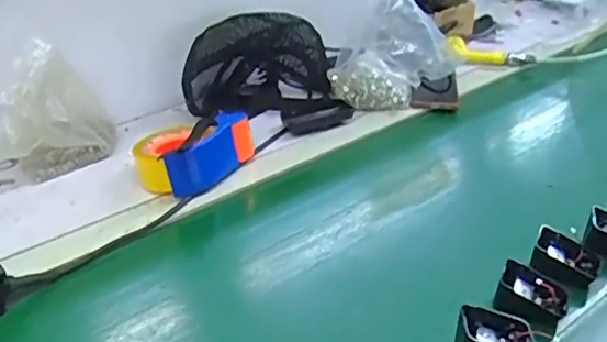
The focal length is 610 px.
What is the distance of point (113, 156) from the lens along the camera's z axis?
89.8cm

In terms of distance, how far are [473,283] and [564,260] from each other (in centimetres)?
38.6

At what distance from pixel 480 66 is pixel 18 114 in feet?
2.635

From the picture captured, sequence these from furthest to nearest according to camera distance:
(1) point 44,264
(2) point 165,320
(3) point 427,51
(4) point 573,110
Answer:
(4) point 573,110 → (3) point 427,51 → (1) point 44,264 → (2) point 165,320

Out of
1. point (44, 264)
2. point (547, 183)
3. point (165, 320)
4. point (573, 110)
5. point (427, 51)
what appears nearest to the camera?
point (165, 320)

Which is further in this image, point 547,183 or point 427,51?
point 547,183

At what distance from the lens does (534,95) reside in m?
1.126

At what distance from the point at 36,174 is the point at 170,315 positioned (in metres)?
0.352

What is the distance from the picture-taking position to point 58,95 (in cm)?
80.9

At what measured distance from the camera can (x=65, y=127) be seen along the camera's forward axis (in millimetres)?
824

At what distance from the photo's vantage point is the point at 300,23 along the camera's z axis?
965 mm

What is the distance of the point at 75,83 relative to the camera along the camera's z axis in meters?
0.834

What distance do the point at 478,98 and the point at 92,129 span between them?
71.4 cm

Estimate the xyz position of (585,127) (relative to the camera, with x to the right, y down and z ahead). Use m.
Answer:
(0.479, -0.075, 1.035)

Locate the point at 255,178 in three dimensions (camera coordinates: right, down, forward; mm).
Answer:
(-64, 10, 808)

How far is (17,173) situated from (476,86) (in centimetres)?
82.7

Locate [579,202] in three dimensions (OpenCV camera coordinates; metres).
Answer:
(0.532, 0.061, 1.176)

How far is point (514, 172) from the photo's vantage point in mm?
1162

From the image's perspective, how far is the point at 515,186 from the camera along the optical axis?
47.09 inches

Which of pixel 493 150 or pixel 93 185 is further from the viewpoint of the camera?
pixel 493 150

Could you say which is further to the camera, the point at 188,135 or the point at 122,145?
the point at 122,145

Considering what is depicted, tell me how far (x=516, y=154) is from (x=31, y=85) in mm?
814

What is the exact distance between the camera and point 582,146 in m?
1.063
